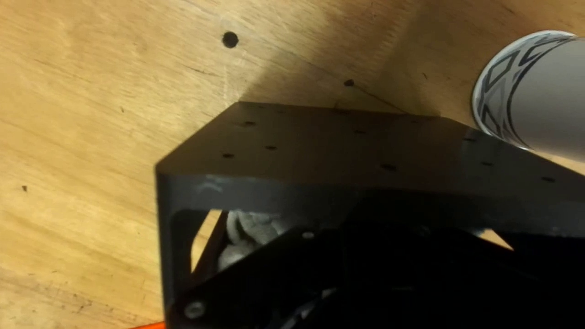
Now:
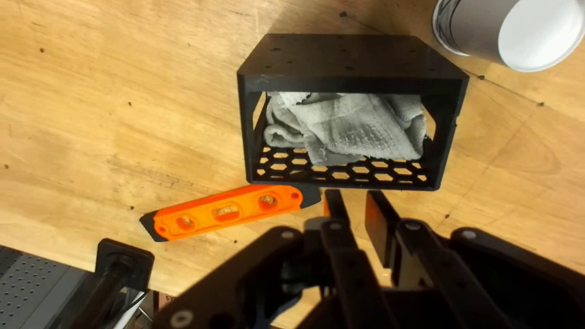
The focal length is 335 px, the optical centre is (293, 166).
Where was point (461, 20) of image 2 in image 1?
[535, 100]
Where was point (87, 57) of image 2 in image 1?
out of view
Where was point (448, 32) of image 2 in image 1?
[503, 118]
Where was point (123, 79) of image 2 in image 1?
[18, 152]
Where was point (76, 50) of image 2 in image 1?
out of view
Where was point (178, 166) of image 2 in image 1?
[92, 281]
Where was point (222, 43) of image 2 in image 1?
[173, 110]
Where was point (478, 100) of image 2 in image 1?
hidden
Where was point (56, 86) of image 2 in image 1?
out of view
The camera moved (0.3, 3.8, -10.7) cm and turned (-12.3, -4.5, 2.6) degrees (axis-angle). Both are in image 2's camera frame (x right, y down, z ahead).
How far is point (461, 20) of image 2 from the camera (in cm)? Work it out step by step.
Match in image 1: (535, 100)
Lens distortion: small
Corrected for the turn = (535, 100) rotated by (12.3, 4.5, -2.6) degrees = (593, 0)
Shift in x = 593 − 461 = 132 px
Pixels from centre = 593 − 293 = 300 px
Depth = (focal length × move right − pixels from centre × move ahead) ÷ shift = (335 × 0.3 − 300 × (-10.7)) ÷ 132 = (100.5 − (-3210)) ÷ 132 = 3310.5 ÷ 132 = 25.1 cm
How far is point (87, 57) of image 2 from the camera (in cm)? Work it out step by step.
Match in image 1: out of view, so can't triangulate
Depth by eye ≈ 33.4 cm
